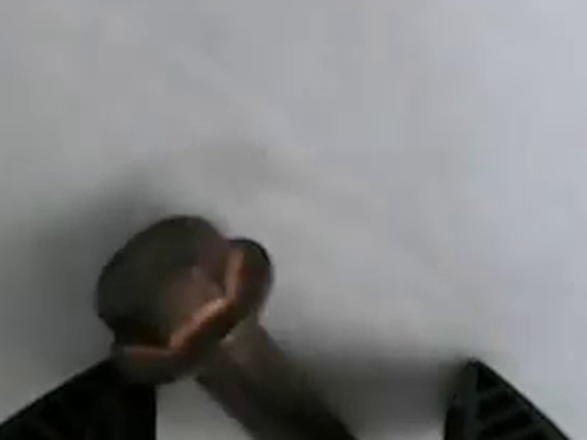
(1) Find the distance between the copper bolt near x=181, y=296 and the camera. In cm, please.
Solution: 11.6
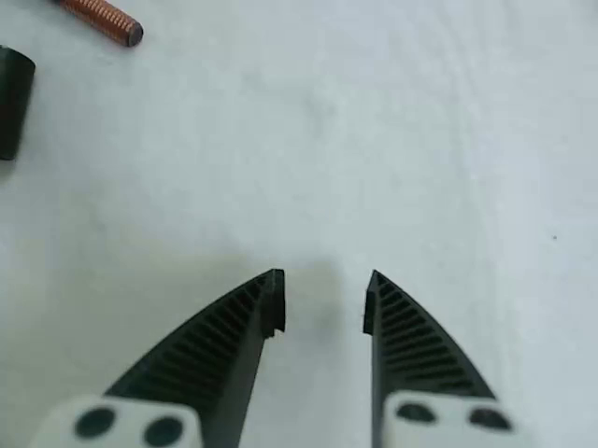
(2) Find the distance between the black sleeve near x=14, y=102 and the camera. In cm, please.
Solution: 14.2
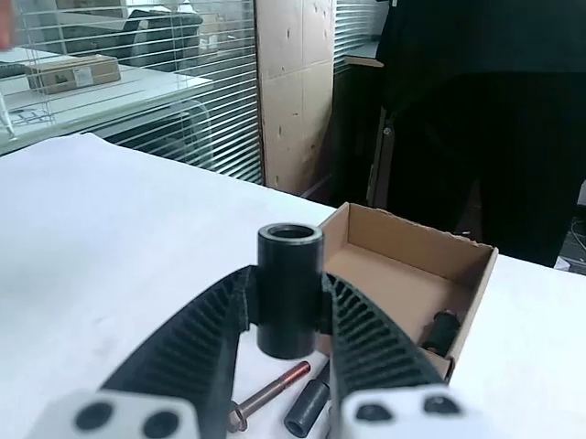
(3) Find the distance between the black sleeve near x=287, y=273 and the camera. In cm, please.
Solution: 12.0
